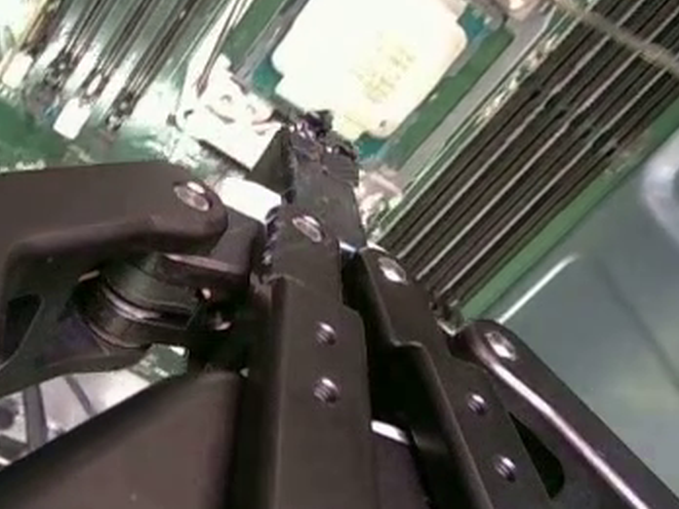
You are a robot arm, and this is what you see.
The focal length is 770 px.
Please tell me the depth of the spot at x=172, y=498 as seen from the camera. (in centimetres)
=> 6.9 centimetres.
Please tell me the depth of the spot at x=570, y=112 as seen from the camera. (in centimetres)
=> 23.2 centimetres.
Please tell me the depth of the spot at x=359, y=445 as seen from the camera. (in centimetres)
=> 8.0 centimetres.
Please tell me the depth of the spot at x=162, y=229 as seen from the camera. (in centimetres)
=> 10.2 centimetres.
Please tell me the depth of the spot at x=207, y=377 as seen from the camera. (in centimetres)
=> 8.8 centimetres.
